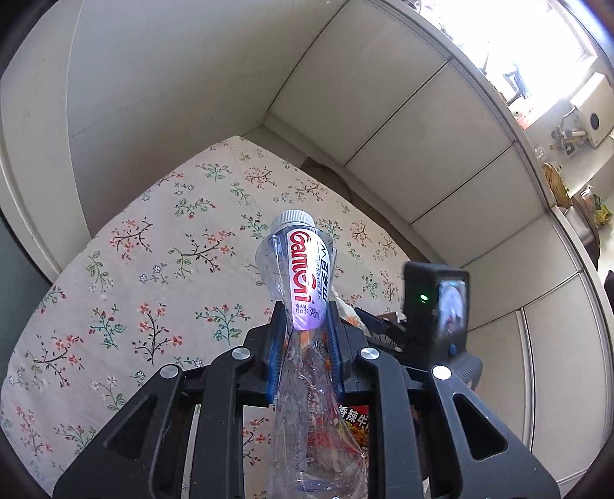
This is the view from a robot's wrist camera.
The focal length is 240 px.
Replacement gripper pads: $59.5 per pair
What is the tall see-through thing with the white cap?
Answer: A plastic bottle
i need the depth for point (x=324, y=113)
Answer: 0.792 meters.
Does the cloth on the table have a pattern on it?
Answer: Yes, it does
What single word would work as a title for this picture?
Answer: Grasp
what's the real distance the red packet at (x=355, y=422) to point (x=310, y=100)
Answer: 0.947 meters.
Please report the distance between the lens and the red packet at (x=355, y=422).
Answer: 0.197 meters.
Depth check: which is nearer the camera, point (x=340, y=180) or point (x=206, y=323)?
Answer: Point (x=206, y=323).
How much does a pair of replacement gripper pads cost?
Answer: A pair of replacement gripper pads costs $59.5.
